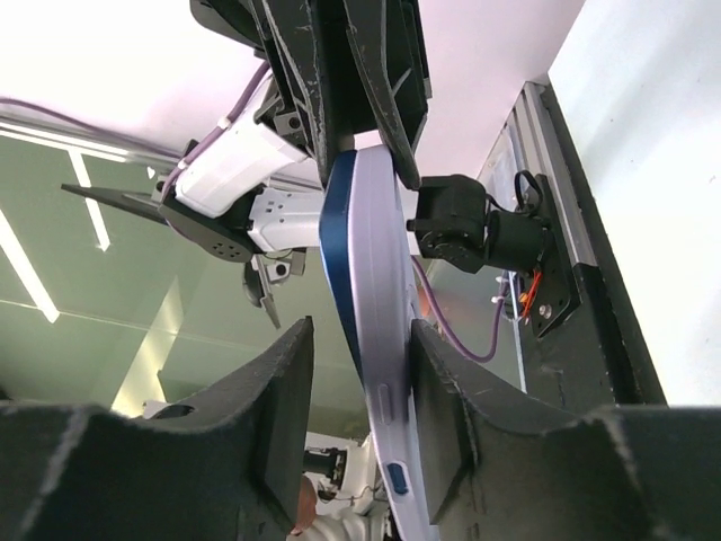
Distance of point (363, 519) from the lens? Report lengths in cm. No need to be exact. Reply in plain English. The depth is 102 cm.
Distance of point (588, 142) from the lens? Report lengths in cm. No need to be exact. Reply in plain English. The depth is 45 cm.
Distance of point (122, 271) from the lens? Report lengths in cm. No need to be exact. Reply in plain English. The depth is 149 cm.
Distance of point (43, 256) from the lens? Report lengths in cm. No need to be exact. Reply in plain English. The depth is 146 cm.
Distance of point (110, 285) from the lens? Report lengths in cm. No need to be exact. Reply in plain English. The depth is 156 cm.
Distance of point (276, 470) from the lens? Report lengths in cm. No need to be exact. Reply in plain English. The depth is 9 cm.
